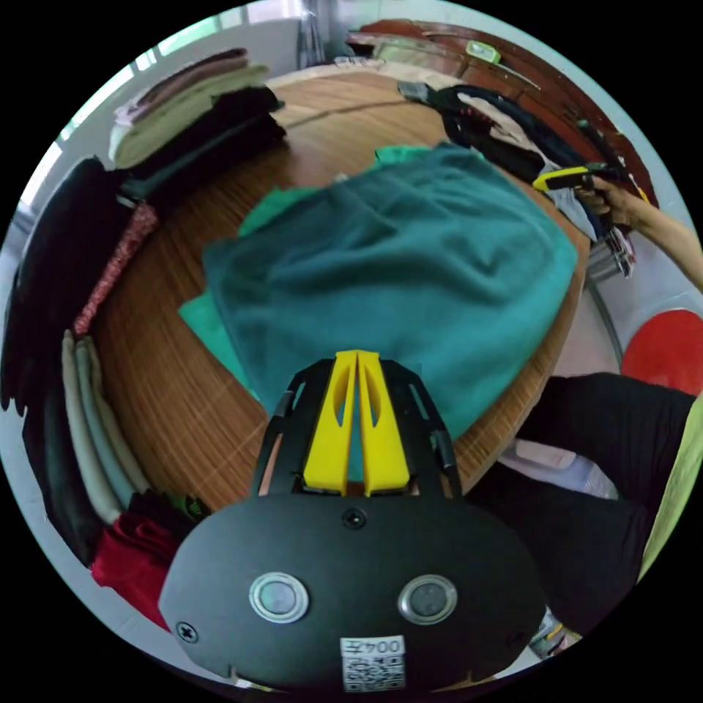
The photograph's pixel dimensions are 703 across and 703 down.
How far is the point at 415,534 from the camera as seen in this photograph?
4.2cm

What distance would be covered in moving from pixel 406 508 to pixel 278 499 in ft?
0.12

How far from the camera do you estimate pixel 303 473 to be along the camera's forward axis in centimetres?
6.4

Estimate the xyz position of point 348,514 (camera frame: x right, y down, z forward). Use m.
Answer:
(-0.002, 0.042, 0.047)

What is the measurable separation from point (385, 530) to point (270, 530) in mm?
31

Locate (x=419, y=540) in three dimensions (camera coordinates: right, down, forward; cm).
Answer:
(1.7, 4.7, 4.0)

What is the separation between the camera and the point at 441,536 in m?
0.04

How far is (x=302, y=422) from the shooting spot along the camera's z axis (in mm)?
80

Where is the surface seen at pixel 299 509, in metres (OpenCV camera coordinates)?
(-0.016, 0.041, 0.047)

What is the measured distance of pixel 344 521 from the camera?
4.5 centimetres

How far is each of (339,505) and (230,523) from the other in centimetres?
3.2

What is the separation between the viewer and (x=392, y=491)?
6.1cm

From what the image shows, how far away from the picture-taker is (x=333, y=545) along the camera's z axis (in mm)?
39

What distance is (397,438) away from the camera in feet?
0.25

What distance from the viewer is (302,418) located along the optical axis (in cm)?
8.1
